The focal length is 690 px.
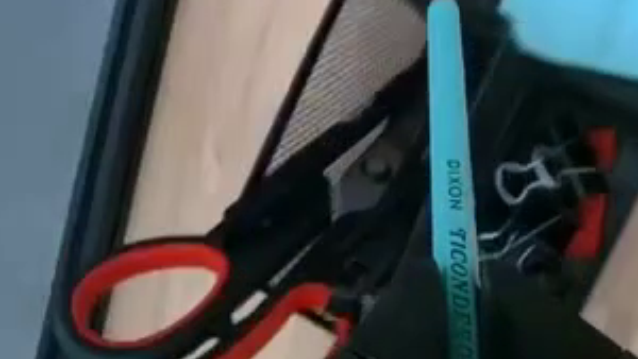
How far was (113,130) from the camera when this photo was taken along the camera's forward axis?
37.1cm

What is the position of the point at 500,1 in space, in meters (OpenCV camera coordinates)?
(0.079, -0.077, 0.290)

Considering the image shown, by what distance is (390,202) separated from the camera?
0.217 meters

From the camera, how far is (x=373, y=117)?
0.219m

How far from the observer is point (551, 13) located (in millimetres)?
278

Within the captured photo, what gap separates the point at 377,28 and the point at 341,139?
0.038 metres

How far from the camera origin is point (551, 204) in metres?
0.255

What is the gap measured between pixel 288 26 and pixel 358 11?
0.418ft

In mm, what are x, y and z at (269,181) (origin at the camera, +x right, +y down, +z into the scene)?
(-14, 1, 211)

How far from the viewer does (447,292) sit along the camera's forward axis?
8.8 cm

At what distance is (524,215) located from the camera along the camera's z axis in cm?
26.0

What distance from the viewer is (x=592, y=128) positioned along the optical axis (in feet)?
0.838

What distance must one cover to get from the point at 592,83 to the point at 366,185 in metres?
0.111

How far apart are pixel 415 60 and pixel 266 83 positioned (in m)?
0.131

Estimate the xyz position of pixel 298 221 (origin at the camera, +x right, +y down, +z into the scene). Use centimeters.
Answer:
(-0.5, 1.3, 21.2)

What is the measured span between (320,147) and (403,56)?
0.136ft

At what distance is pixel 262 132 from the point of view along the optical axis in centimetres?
34.1

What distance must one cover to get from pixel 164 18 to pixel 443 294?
0.313m
